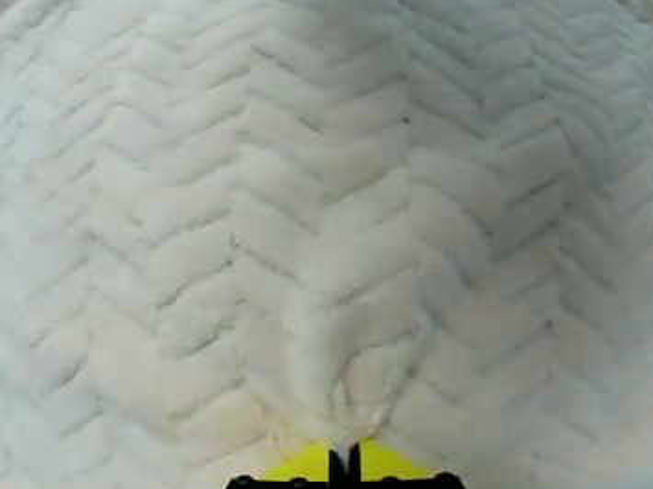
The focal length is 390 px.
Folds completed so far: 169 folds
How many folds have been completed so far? 169 folds
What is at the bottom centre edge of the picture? A gripper
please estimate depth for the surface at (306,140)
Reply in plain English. Seen from the camera, the surface at (306,140) lies at a depth of 11.5 centimetres.
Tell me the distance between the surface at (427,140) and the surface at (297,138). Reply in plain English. Measured in 3D, the distance from the surface at (427,140) to the surface at (297,138) is 4.0 centimetres.
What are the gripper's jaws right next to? The gripper's jaws are right next to a bunched-up fold of the pale fabric.
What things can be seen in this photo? A pale quilted-looking cloth with a zigzag pattern and a black and yellow gripper.
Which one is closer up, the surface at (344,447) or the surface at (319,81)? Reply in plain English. Comparing how far the surface at (344,447) and the surface at (319,81) are from the camera, the nearer is the surface at (344,447).
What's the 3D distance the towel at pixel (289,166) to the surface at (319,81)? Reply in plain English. Between the towel at pixel (289,166) and the surface at (319,81), the distance is 3.1 centimetres.
